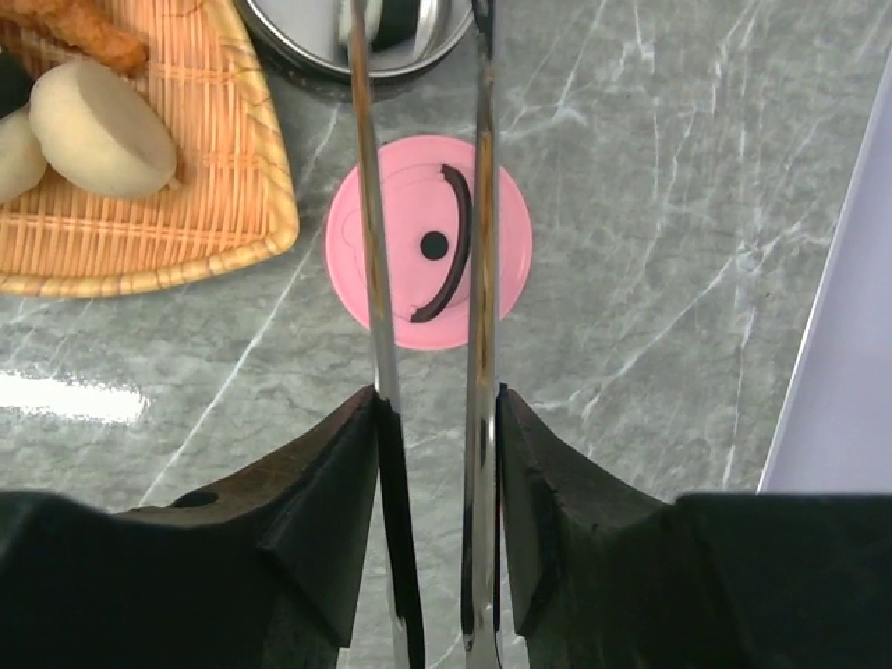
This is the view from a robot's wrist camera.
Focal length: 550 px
(1) what sideways move puts the gripper in line with the woven tray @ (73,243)?
1. 18.2 cm to the right 2. 18.2 cm to the left
Solution: 2. 18.2 cm to the left
(2) How far left/right must the TCP travel to sit in line with the pink lid? (in centimeters)
Solution: 1.6 cm to the left
(3) Along the tool's pointing axis, how far past the tip is the pink lid?
1. 17.4 cm 2. 9.1 cm
Solution: 1. 17.4 cm
